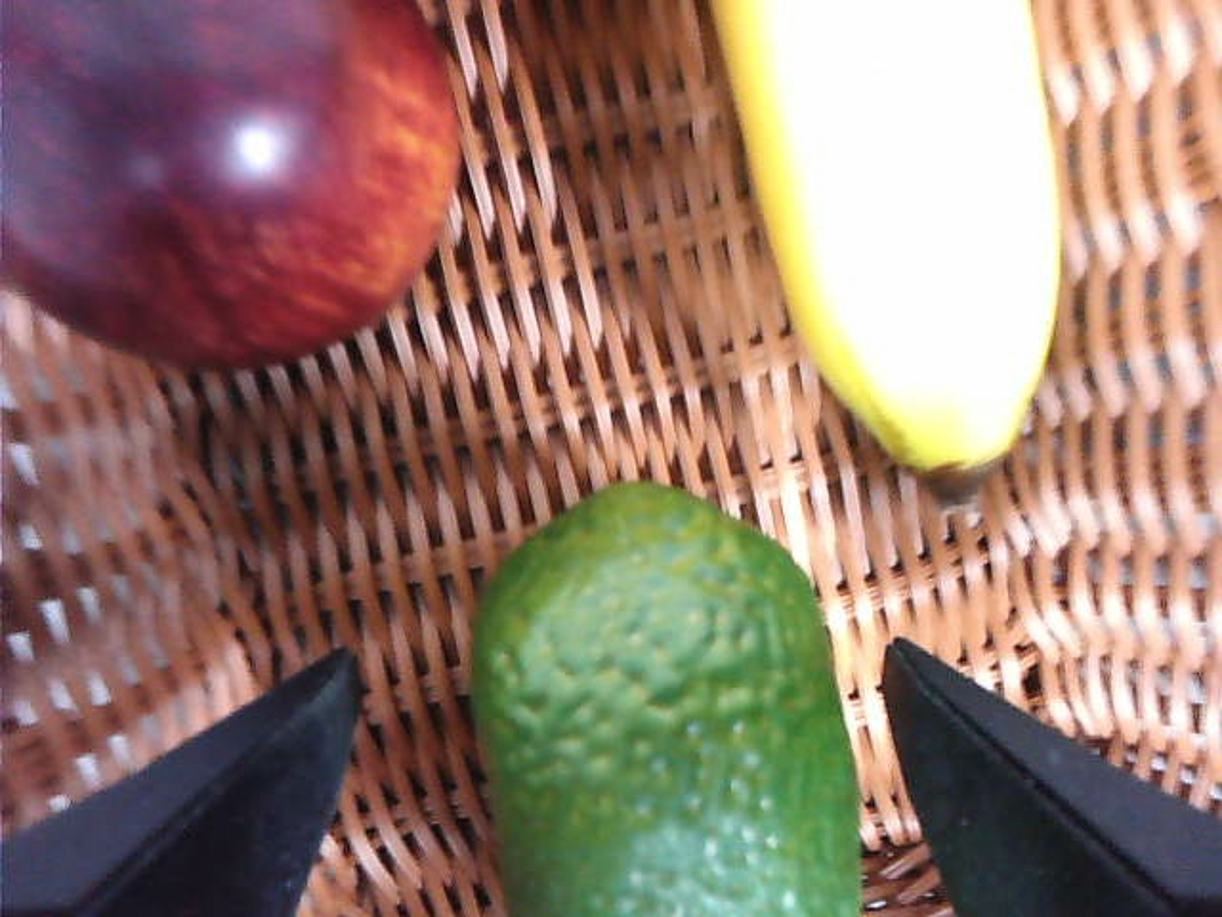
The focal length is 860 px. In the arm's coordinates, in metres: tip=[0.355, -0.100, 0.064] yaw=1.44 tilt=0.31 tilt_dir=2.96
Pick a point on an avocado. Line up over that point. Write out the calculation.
Avocado: at (659, 721)
Spot straight below the gripper: (632, 668)
Error right in the image ≈ 0.002 m
Error up in the image ≈ -0.002 m
Image right, in the arm's axes = (cos(yaw), sin(yaw)) = (cos(1.44), sin(1.44)) = (0.130, 0.991)
Image up, in the arm's axes = (-sin(yaw), cos(yaw)) = (-0.991, 0.130)
Move = error right · image right + error up · image up = 0.002 · (0.130, 0.991) + (-0.002) · (-0.991, 0.130) = (0.002, 0.002) m
New position = tip + move = (0.355, -0.100) + (0.002, 0.002) = (0.357, -0.098) m
Length of the move = √(0.002² + 0.002²) = 0.003 m
Lined up already (within 0.02 m)? 0.003 < 0.02, so yes
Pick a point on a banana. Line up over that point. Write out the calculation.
Banana: at (892, 115)
Spot straight below the gripper: (632, 668)
Error right in the image ≈ 0.034 m
Error up in the image ≈ 0.074 m
Image right, in the arm's axes = (cos(yaw), sin(yaw)) = (cos(1.44), sin(1.44)) = (0.130, 0.991)
Image up, in the arm's axes = (-sin(yaw), cos(yaw)) = (-0.991, 0.130)
Move = error right · image right + error up · image up = 0.034 · (0.130, 0.991) + 0.074 · (-0.991, 0.130) = (-0.069, 0.043) m
New position = tip + move = (0.355, -0.100) + (-0.069, 0.043) = (0.286, -0.057) m
Length of the move = √((-0.069)² + 0.043²) = 0.081 m
Lined up already (within 0.02 m)? 0.081 ≥ 0.02, so no
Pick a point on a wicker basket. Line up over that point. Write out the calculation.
Wicker basket: at (210, 530)
Spot straight below the gripper: (632, 668)
Error right in the image ≈ -0.071 m
Error up in the image ≈ 0.017 m
Image right, in the arm's axes = (cos(yaw), sin(yaw)) = (cos(1.44), sin(1.44)) = (0.130, 0.991)
Image up, in the arm's axes = (-sin(yaw), cos(yaw)) = (-0.991, 0.130)
Move = error right · image right + error up · image up = -0.071 · (0.130, 0.991) + 0.017 · (-0.991, 0.130) = (-0.026, -0.068) m
New position = tip + move = (0.355, -0.100) + (-0.026, -0.068) = (0.329, -0.168) m
Length of the move = √((-0.026)² + (-0.068)²) = 0.073 m
Lined up already (within 0.02 m)? 0.073 ≥ 0.02, so no
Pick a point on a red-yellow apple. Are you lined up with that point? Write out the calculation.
Red-yellow apple: at (231, 170)
Spot straight below the gripper: (632, 668)
Error right in the image ≈ -0.043 m
Error up in the image ≈ 0.062 m
Image right, in the arm's axes = (cos(yaw), sin(yaw)) = (cos(1.44), sin(1.44)) = (0.130, 0.991)
Image up, in the arm's axes = (-sin(yaw), cos(yaw)) = (-0.991, 0.130)
Move = error right · image right + error up · image up = -0.043 · (0.130, 0.991) + 0.062 · (-0.991, 0.130) = (-0.067, -0.035) m
New position = tip + move = (0.355, -0.100) + (-0.067, -0.035) = (0.288, -0.135) m
Length of the move = √((-0.067)² + (-0.035)²) = 0.076 m
Lined up (within 0.02 m)? 0.076 ≥ 0.02, so no
